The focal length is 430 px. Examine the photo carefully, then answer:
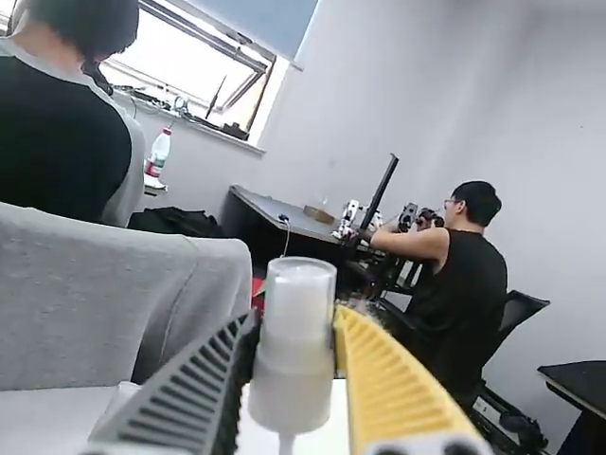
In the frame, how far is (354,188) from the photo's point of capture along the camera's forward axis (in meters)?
2.89

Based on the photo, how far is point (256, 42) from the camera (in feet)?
7.19

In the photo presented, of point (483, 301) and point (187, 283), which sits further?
point (483, 301)

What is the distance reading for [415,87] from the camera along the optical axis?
111.68 inches

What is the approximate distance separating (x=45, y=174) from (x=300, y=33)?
1.91 meters

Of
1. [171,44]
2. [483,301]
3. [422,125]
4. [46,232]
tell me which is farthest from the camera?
[422,125]

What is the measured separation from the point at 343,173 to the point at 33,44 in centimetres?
226.3

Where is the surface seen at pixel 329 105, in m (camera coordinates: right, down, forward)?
(0.155, -0.751, 2.592)

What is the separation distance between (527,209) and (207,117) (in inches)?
75.47

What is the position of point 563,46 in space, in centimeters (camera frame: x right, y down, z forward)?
(157.4, -110.8, 259.5)

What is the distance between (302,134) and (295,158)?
0.15m

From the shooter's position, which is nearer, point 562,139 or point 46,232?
point 46,232

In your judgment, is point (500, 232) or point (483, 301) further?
point (500, 232)

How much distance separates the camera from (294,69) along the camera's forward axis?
240.9 centimetres

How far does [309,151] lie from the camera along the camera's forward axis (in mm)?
2638

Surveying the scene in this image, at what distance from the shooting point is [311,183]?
272.6 cm

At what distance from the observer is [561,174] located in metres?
2.45

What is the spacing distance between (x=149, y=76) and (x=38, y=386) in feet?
6.18

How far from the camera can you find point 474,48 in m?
2.93

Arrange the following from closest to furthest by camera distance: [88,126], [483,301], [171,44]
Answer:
[88,126] → [483,301] → [171,44]

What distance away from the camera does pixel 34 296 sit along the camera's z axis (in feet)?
1.56

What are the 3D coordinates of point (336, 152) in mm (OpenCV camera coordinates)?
(206, -496, 2732)

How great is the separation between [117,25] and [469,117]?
2.77 m
